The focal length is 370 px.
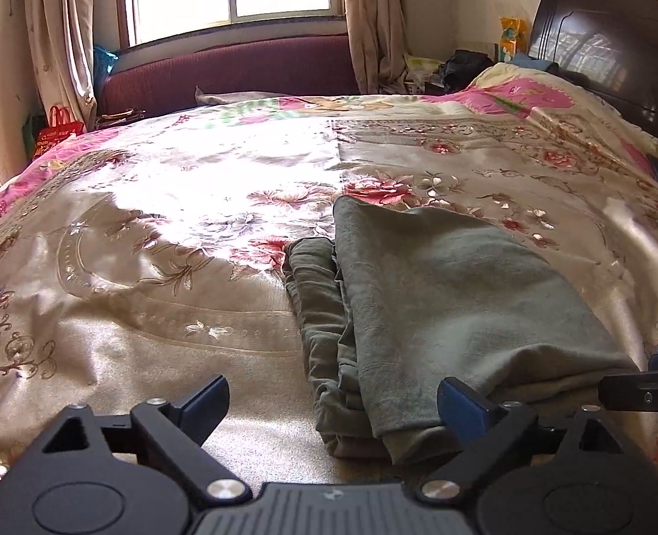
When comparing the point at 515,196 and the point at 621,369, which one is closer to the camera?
the point at 621,369

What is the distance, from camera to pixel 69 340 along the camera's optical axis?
236mm

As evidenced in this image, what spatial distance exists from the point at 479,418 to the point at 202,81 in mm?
2290

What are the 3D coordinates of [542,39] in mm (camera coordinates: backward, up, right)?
(-1169, 1019, 918)

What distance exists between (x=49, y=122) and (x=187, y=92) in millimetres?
956

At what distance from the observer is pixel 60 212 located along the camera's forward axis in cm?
43.3

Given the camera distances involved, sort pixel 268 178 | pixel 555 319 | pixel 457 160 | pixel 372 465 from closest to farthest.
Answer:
1. pixel 372 465
2. pixel 555 319
3. pixel 268 178
4. pixel 457 160

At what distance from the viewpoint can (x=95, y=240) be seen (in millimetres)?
372

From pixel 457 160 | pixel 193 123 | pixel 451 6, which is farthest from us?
pixel 451 6

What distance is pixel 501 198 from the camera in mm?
456

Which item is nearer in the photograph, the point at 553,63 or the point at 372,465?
the point at 372,465

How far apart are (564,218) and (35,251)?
2.269 ft

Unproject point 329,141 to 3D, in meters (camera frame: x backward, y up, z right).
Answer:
(-0.674, 0.242, 0.000)

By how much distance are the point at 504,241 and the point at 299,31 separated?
2.291m

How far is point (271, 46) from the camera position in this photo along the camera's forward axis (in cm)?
189.8

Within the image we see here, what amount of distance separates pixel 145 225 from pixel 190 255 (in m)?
0.108

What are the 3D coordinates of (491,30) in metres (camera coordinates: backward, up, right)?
(-1.643, 1.394, 0.924)

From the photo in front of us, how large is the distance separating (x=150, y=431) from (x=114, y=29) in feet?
8.772

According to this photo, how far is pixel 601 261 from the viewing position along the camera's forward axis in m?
0.321

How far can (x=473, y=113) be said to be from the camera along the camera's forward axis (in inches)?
35.92

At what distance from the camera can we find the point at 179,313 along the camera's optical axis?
0.879ft

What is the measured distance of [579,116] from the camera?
734 millimetres

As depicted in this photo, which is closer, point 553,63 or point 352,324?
point 352,324
